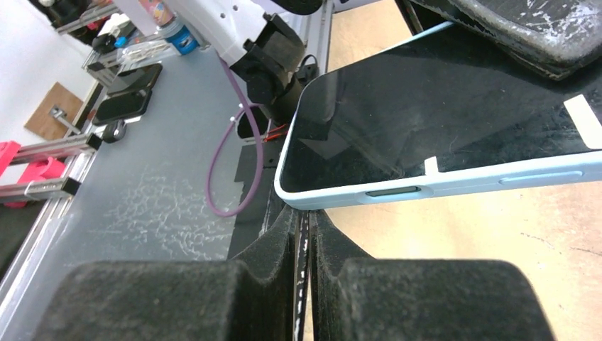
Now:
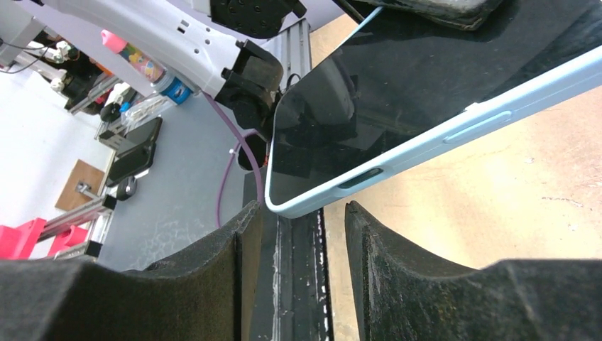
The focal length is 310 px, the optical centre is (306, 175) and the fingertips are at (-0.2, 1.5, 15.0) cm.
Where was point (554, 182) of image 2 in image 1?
[534, 221]
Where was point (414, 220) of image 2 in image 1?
[400, 228]
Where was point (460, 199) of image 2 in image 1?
[447, 218]
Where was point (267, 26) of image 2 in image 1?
[306, 3]
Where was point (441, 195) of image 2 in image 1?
[431, 209]
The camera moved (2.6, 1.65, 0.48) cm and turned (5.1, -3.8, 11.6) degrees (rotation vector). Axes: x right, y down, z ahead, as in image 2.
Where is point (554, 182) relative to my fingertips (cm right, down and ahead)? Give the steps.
In image 1: (534, 221)
Lens distortion: small
Without the rotation = (534, 221) rotated by (-5.1, 3.8, -11.6) degrees = (578, 200)
Shift in x = 578 − 554 = 24 px
Pixels from centre = 578 − 306 = 272 px
Depth = (focal length × move right − pixels from centre × move ahead) / shift = (310 × 2.6 − 272 × 0.48) / 24 = (806 − 130.56) / 24 = 675.44 / 24 = 28.1 cm
Right of the camera ≈ 22.8 cm
Down from the camera ≈ 0.7 cm
From the fingertips = (right, down, depth) − fingertips = (22.8, 0.7, 28.1) − (-0.2, 1.5, 15.0) = (23.0, -0.8, 13.1) cm
Would closing now pinch that exact spot? no
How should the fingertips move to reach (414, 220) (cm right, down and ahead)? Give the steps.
In image 1: (400, 228)
Lens distortion: small
Without the rotation = (400, 228) rotated by (-5.1, 3.8, -11.6) degrees = (437, 235)
Shift in x = 437 − 414 = 23 px
Pixels from centre = 437 − 306 = 131 px
Depth = (focal length × move right − pixels from centre × move ahead) / shift = (310 × 2.6 − 131 × 0.48) / 23 = (806 − 62.88) / 23 = 743.12 / 23 = 32.3 cm
Right of the camera = (x − centre x) × depth / focal length = (414 − 306) × 32.3 / 310 = 11.3 cm
Down from the camera = (y − centre y) × depth / focal length = (220 − 175) × 32.3 / 310 = 4.7 cm
From the fingertips = (right, down, depth) − fingertips = (11.3, 4.7, 32.3) − (-0.2, 1.5, 15.0) = (11.5, 3.2, 17.3) cm
Would closing now pinch that exact spot? no
